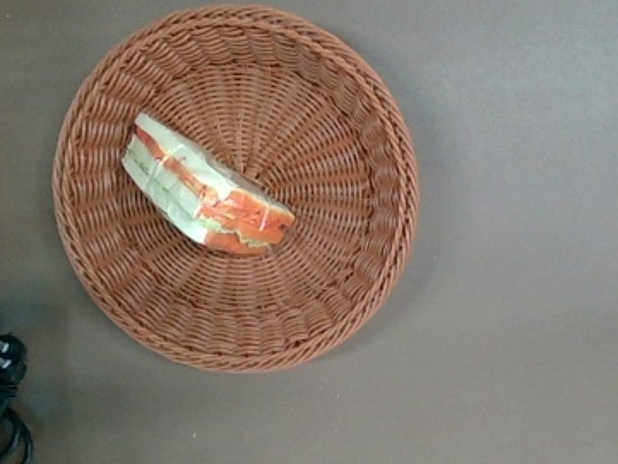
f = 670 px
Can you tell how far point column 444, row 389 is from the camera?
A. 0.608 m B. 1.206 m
A. 0.608 m
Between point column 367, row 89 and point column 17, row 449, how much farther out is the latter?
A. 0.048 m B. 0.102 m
B. 0.102 m
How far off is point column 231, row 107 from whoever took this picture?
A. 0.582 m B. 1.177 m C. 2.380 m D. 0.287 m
A. 0.582 m
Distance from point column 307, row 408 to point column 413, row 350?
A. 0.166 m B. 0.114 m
B. 0.114 m
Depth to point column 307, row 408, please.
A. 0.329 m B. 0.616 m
B. 0.616 m
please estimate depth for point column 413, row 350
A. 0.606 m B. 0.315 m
A. 0.606 m
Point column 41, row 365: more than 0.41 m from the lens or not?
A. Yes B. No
A. Yes
